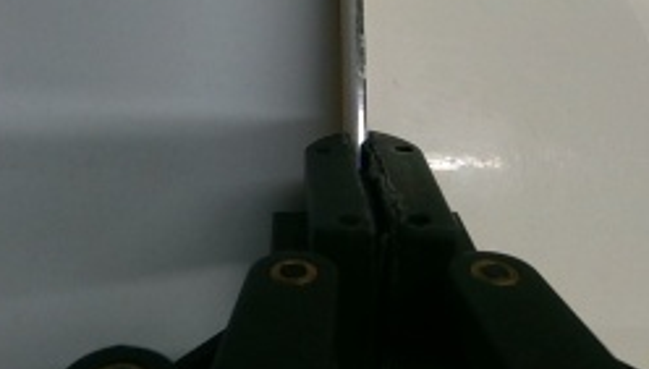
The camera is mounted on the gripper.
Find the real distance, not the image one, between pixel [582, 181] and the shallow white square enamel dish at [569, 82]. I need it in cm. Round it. 3
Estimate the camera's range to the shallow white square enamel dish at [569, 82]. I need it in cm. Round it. 19
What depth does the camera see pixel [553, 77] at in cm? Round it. 19
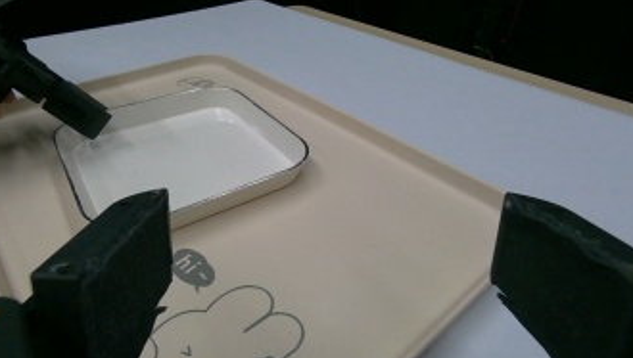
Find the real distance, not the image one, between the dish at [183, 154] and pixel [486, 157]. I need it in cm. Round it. 24
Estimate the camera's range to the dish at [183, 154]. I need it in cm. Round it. 31
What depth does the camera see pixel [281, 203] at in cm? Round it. 27
